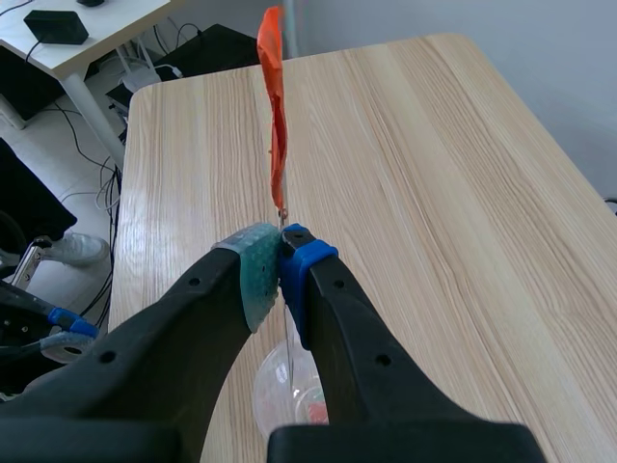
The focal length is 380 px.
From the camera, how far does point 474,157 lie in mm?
508

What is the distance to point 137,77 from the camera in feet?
3.528

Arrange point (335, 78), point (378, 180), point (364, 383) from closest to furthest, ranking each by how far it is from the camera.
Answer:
point (364, 383) → point (378, 180) → point (335, 78)

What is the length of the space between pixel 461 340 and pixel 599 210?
0.812 ft

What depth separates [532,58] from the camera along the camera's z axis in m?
0.807

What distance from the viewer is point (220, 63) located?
3.552 feet

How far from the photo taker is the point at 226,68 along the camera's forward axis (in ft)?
3.494

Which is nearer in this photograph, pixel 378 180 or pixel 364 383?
pixel 364 383

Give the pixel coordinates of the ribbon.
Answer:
(275, 116)

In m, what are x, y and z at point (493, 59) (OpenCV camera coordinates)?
(0.420, -0.401, 0.879)

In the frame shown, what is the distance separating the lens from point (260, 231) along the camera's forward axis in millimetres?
115

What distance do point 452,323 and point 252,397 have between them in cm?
21.4

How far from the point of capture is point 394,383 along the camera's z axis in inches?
2.45

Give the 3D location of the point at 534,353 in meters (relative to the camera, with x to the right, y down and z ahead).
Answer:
(0.214, 0.121, 0.364)

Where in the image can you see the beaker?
(290, 399)

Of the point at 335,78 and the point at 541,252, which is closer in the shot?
the point at 541,252

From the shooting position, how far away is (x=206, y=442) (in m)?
0.341

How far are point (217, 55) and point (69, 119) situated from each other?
1036 millimetres

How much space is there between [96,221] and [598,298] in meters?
1.456
